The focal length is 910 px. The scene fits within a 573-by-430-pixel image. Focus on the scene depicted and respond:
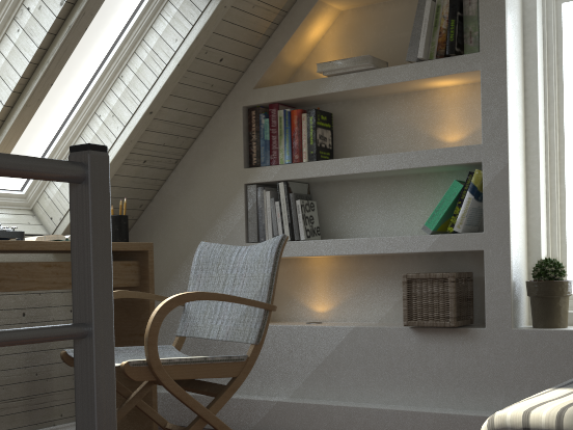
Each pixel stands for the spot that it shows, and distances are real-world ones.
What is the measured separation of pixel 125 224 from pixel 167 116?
0.53m

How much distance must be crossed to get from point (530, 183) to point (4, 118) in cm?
195

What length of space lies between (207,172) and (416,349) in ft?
4.01

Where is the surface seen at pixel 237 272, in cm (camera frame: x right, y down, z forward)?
(-16, 18, 289)

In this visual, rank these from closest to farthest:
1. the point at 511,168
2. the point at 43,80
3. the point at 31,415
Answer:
1. the point at 43,80
2. the point at 511,168
3. the point at 31,415

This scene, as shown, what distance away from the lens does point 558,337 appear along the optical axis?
3.25 meters

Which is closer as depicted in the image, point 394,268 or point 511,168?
point 511,168

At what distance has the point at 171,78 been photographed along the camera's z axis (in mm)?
3581

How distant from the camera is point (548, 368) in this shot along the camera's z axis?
3.27 m

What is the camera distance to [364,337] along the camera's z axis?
363 centimetres

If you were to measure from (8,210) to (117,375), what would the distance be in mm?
850

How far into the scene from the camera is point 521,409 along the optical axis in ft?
4.89

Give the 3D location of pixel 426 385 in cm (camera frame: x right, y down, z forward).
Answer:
(53, 65, 349)

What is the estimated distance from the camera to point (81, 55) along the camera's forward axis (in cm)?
360

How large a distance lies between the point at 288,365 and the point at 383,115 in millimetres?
1103

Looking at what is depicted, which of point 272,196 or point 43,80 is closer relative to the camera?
point 43,80

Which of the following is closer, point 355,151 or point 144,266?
point 144,266

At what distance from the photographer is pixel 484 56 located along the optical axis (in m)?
3.44

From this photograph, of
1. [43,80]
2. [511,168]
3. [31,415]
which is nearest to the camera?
[43,80]

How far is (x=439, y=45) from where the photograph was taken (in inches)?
139

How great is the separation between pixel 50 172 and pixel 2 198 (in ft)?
9.89

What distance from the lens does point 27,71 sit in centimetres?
308

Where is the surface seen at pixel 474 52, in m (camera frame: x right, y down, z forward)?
(0.68, -0.59, 3.48)
